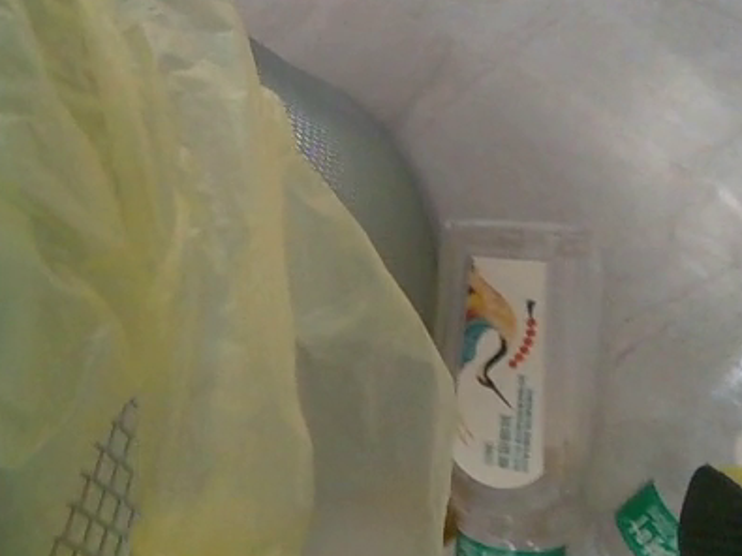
The width across the printed label located at 498,378 works out to 2.9 centimetres.
Relative to the camera, the printed label located at 498,378 sits at a depth of 24.8 centimetres.
The distance from the camera to the green leaf label located at 645,523 comes out to 24.5 centimetres.
At full length, the printed label located at 498,378 measures close to 7.7 centimetres.
